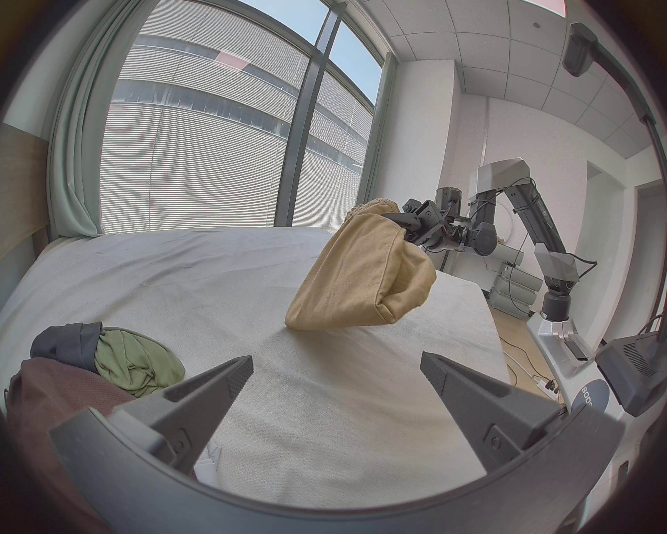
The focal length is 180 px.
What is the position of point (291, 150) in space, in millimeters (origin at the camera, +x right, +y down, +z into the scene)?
(-341, -958, 1302)

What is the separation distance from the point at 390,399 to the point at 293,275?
0.44 m

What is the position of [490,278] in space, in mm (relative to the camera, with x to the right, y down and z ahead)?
(2265, 166, 2077)

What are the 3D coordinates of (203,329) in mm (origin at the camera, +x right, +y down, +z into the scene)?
(-230, 110, 268)

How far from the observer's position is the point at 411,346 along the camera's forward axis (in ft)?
1.16

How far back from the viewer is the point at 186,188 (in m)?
0.85

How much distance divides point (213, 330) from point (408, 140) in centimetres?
239.5

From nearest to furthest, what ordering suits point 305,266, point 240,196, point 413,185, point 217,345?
point 217,345
point 305,266
point 240,196
point 413,185

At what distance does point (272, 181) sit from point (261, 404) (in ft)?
4.97

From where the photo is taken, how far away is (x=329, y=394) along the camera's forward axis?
0.732 feet

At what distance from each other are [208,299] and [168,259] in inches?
11.39

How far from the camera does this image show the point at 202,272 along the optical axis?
0.45 metres

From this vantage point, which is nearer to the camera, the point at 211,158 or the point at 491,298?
the point at 211,158

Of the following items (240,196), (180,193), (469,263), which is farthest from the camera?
(469,263)

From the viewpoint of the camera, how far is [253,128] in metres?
1.04

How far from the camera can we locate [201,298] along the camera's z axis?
343 millimetres

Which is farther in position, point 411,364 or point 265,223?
point 265,223

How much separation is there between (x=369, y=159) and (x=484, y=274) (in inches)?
87.05

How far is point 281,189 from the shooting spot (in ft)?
4.67

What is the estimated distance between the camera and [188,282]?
1.253ft

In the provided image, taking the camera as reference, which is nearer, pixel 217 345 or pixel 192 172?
pixel 217 345

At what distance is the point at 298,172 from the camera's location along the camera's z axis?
135.6cm

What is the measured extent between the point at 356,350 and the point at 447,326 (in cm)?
31.0
